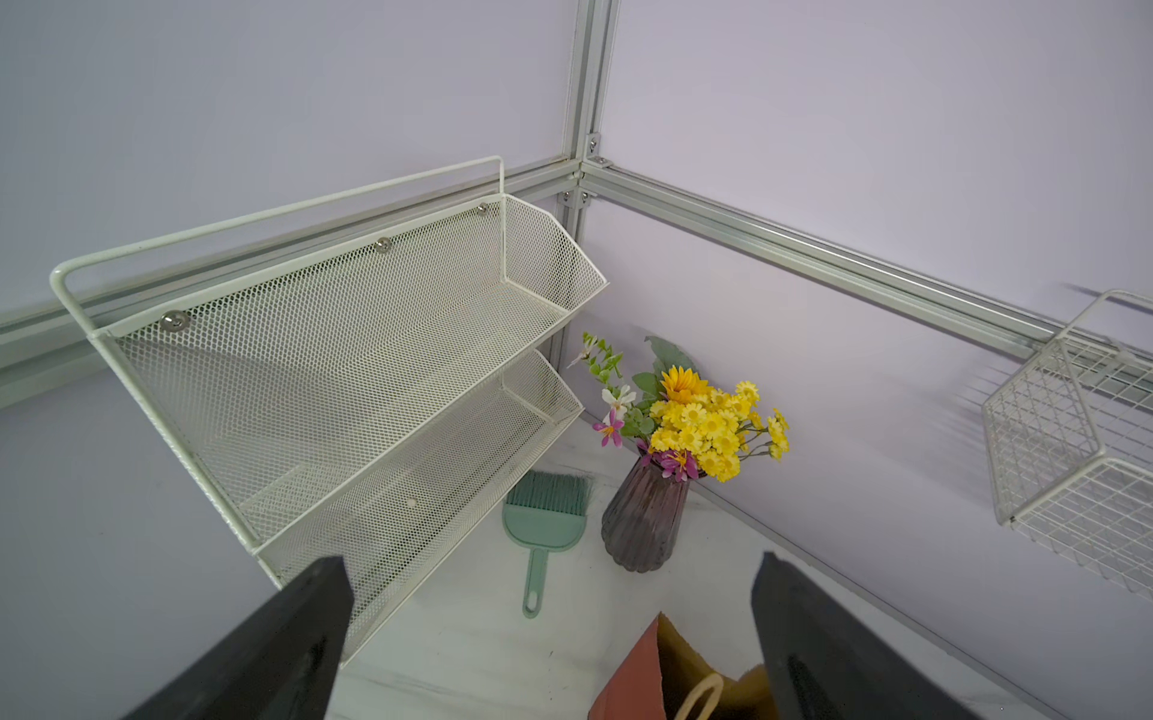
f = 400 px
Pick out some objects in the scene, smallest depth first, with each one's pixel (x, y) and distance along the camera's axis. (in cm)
- white mesh wall shelf: [369, 399]; 36.4 cm
- yellow flower bouquet: [683, 424]; 38.2 cm
- white wire basket: [391, 527]; 43.4 cm
- purple ribbed vase: [640, 524]; 50.3 cm
- green brush: [544, 513]; 59.3 cm

